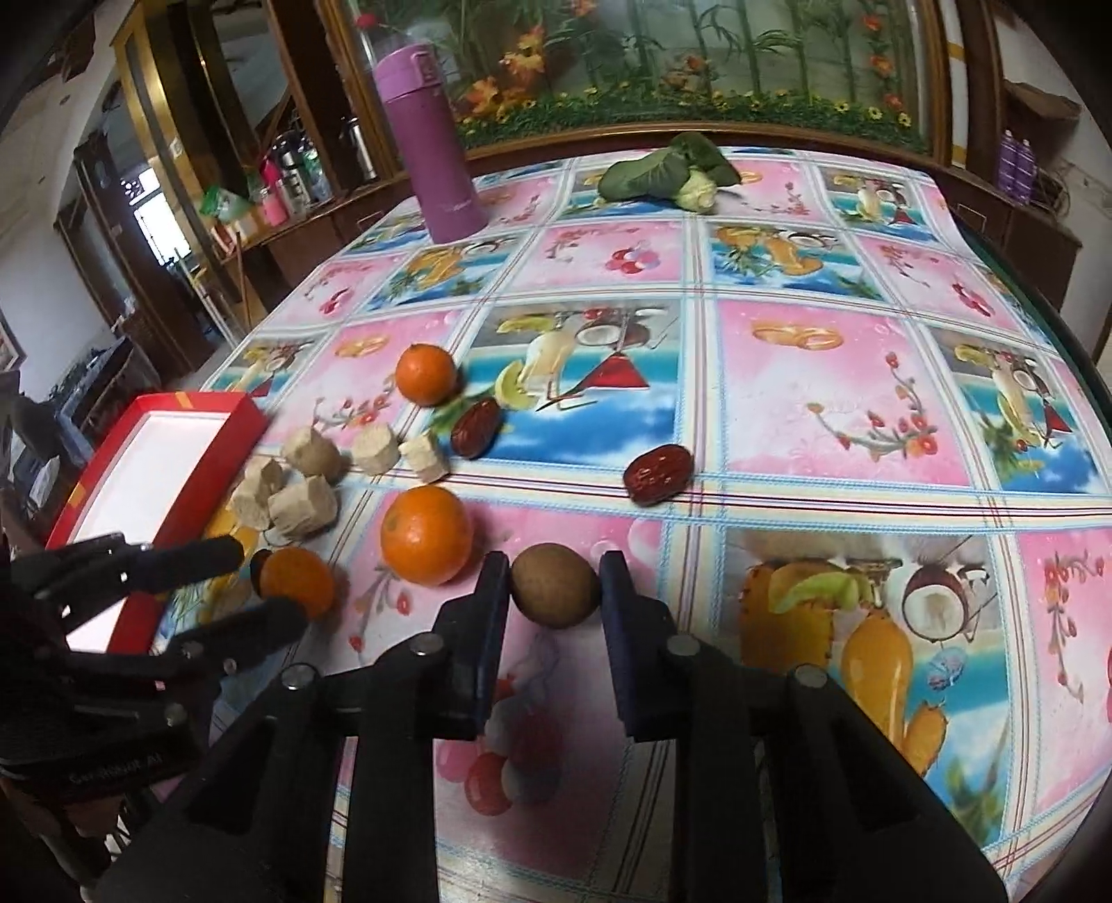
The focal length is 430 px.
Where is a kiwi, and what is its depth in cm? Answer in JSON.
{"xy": [554, 584], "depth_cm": 11.0}
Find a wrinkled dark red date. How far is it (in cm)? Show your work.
Pixel: (661, 471)
Endpoints: (627, 490), (692, 457)
Apparent span = √((692 − 627)² + (490 − 457)²) = 73 px
Real span ≈ 2.6 cm
Depth = focal length × real span ÷ apparent span = 430 × 2.6 ÷ 73 = 15.3 cm
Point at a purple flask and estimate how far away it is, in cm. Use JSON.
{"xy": [438, 164], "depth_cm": 34.0}
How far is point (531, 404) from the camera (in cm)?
20.5
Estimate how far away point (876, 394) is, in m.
0.162
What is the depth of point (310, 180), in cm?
126.6
